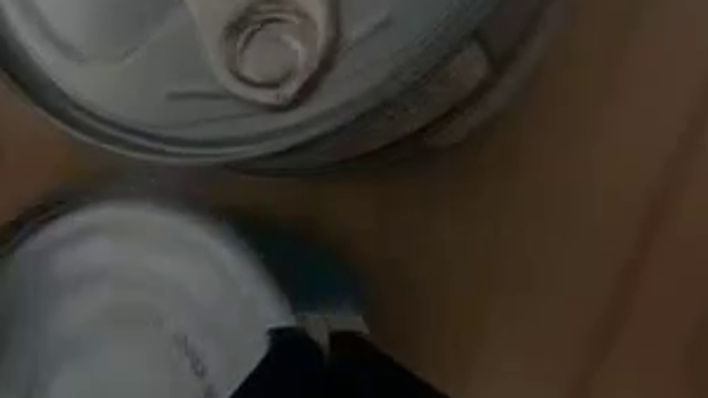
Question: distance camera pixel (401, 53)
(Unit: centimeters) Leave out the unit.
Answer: 8.9

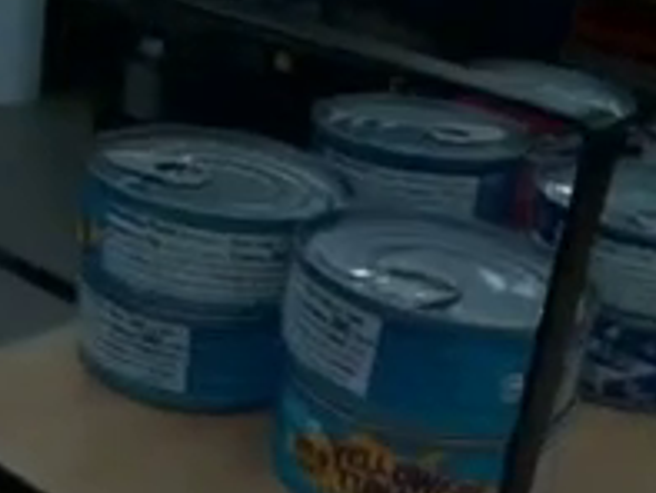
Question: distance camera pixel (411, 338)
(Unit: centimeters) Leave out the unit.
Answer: 26.9

